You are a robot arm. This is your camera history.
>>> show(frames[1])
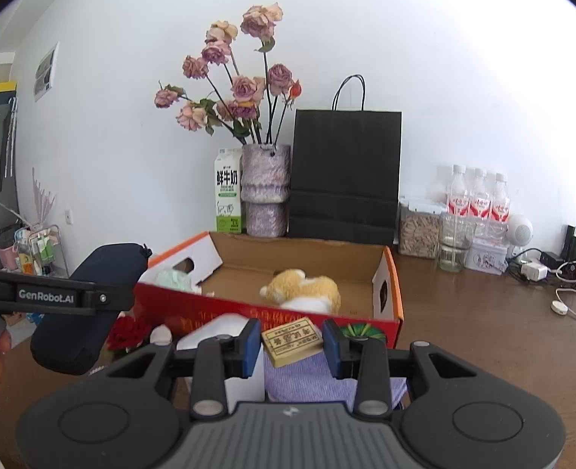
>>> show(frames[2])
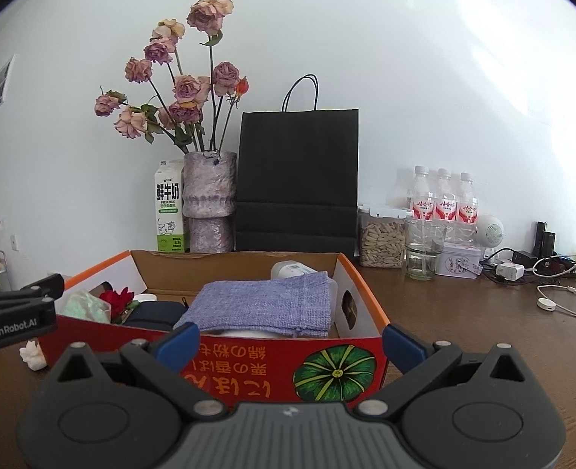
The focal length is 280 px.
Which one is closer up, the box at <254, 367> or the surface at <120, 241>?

the box at <254, 367>

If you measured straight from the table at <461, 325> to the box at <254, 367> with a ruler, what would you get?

291 mm

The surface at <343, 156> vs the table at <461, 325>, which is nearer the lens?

the table at <461, 325>

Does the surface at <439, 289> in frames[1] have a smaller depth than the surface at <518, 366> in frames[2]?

no

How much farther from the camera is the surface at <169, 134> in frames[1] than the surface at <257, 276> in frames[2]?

486 mm

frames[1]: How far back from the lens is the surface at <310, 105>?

699 mm

